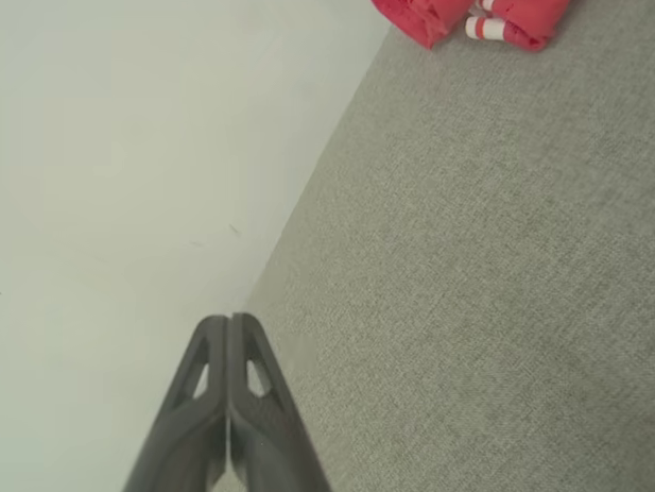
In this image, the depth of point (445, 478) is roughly 20.3 cm.
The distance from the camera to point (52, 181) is 55.7 cm.
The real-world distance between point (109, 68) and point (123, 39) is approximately 3.1 cm.
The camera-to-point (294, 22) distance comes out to 56.0 cm.
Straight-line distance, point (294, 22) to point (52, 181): 31.2 cm.
